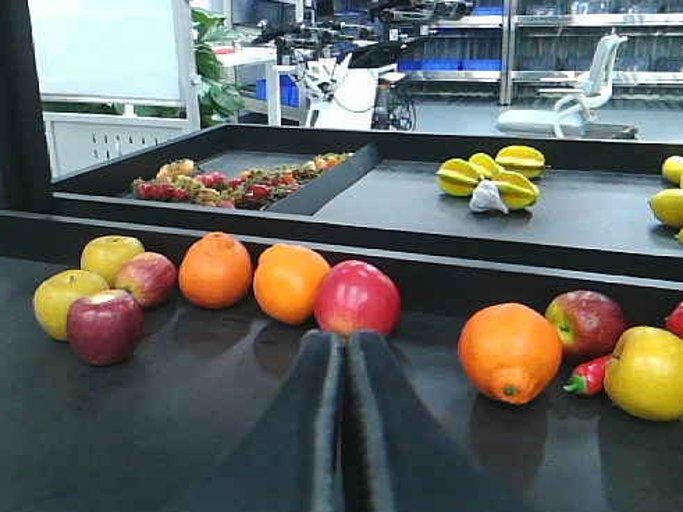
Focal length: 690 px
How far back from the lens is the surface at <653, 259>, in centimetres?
I'd say 85.3 centimetres.
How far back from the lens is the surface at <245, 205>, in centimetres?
I'd say 131.0 centimetres.
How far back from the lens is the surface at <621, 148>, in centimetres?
I'd say 146.8 centimetres.
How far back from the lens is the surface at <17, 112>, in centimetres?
I'd say 106.4 centimetres.
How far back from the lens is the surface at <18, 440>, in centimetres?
I'd say 62.8 centimetres.
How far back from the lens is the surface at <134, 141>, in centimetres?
I'd say 180.6 centimetres.
